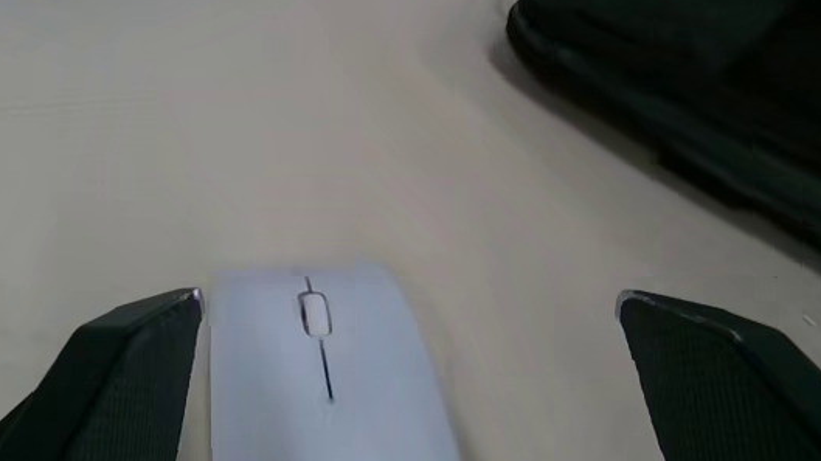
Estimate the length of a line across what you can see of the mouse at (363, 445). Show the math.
Physical size: about 5.6 cm
Edges: (211, 456), (454, 440)
Size in the image = sqrt((454 - 211)^2 + (456 - 440)^2) = 244 px
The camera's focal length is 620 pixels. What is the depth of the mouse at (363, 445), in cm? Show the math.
Distance = focal length * physical size / size in the image = 620 * 5.6 / 244 = 14.2 cm
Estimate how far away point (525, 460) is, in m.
0.149
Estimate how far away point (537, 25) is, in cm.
27.6
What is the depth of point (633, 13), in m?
0.254
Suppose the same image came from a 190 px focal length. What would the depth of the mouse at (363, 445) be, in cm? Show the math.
Distance = focal length * physical size / size in the image = 190 * 5.6 / 244 = 4.4 cm
